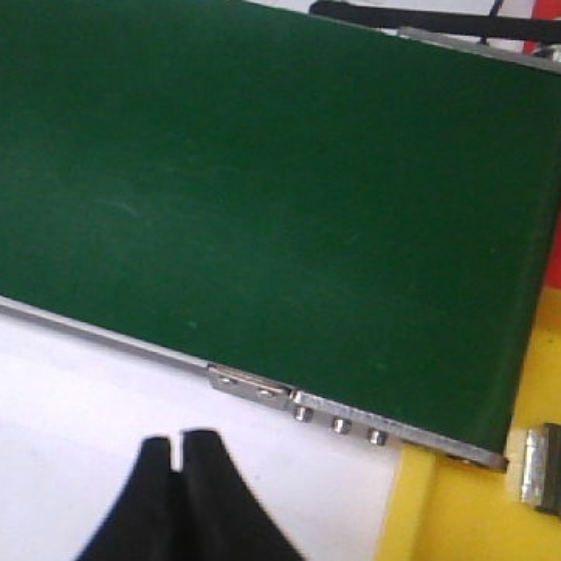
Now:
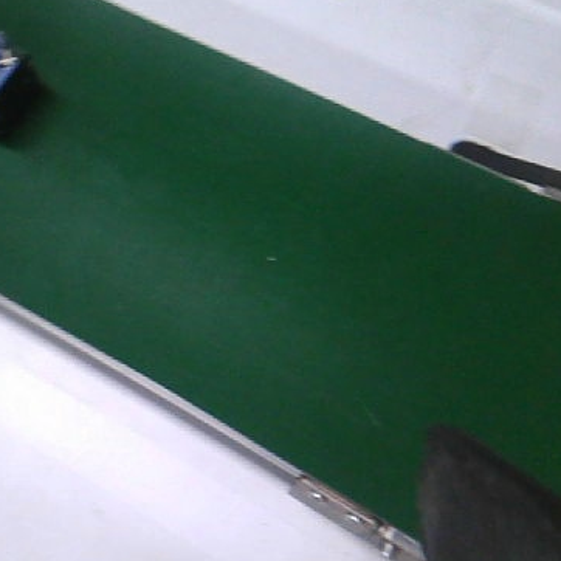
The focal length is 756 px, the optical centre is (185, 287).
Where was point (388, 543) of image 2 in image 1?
[300, 407]
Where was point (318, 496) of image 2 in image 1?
[227, 380]
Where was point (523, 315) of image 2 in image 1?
[397, 161]
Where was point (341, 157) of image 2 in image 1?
[191, 40]
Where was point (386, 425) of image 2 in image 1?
[282, 299]
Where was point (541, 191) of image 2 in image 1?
[401, 34]
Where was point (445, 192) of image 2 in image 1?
[301, 54]
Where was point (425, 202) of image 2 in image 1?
[283, 68]
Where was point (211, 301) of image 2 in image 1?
[87, 216]
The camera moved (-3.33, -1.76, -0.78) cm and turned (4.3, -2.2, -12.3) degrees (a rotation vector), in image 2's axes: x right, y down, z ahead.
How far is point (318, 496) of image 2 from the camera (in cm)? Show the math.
Match in image 1: (227, 380)
Lens distortion: small
With the camera's turn undone = (227, 380) rotated by (-4.3, 2.2, 12.3) degrees = (229, 448)
Shift in x = 229 - 318 = -89 px
Pixels from centre = 229 - 185 = 44 px
Depth = (focal length · move right - pixels from centre · move ahead) / shift = (756 · (-3.33) - 44 · (-0.78)) / (-89) = (-2517.48 - (-34.32)) / (-89) = -2483.16 / (-89) = 27.9 cm
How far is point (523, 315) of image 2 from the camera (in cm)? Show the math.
Match in image 1: (397, 161)
Lens distortion: small
With the camera's turn undone = (397, 161) rotated by (-4.3, 2.2, 12.3) degrees = (443, 268)
Shift in x = 443 - 523 = -80 px
Pixels from centre = 443 - 185 = 258 px
Depth = (focal length · move right - pixels from centre · move ahead) / shift = (756 · (-3.33) - 258 · (-0.78)) / (-80) = (-2517.48 - (-201.24)) / (-80) = -2316.24 / (-80) = 29.0 cm
